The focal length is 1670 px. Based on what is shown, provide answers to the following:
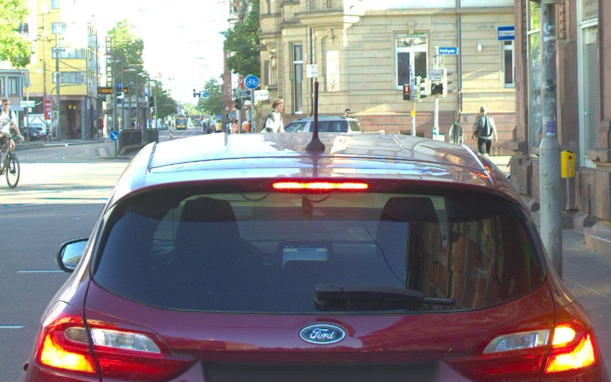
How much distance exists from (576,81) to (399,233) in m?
15.9

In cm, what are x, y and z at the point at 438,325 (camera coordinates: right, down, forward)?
(34, 34, 427)

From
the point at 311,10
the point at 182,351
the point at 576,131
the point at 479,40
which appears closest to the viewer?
the point at 182,351

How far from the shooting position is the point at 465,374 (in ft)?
13.8

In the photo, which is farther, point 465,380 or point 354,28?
point 354,28

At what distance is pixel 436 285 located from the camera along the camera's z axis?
4397mm

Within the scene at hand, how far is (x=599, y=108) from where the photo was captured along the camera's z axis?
19.7 meters

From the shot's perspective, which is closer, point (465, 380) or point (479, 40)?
point (465, 380)

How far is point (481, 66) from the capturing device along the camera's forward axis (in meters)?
62.3

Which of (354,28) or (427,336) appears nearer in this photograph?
(427,336)

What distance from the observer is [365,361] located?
4.18m

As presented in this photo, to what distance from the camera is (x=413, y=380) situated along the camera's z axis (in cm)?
425

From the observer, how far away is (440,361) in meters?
4.20

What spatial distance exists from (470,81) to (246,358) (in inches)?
2314

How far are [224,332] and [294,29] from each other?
241ft

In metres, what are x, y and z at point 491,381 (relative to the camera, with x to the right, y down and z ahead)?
(0.47, 0.47, 4.20)

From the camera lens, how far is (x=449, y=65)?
6255cm

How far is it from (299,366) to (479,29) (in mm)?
58786

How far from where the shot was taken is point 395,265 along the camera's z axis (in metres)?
4.21

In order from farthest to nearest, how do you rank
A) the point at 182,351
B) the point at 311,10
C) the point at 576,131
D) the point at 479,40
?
the point at 311,10, the point at 479,40, the point at 576,131, the point at 182,351

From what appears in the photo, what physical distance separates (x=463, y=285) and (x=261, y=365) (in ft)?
1.87

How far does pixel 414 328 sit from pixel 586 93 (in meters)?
16.0

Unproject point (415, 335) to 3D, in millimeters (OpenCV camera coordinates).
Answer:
(274, 358, 4180)
